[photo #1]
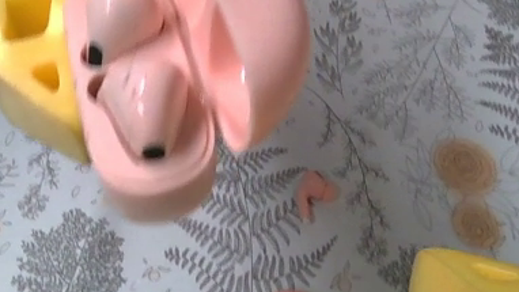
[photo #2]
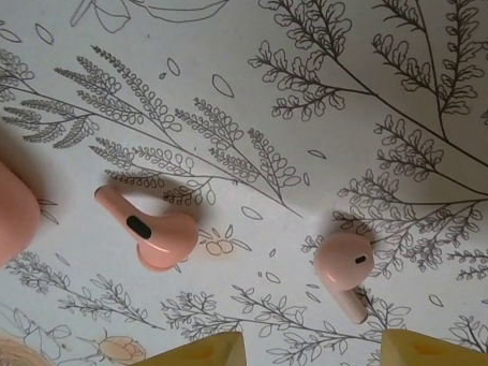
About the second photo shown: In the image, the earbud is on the right.
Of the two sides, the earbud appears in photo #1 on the left.
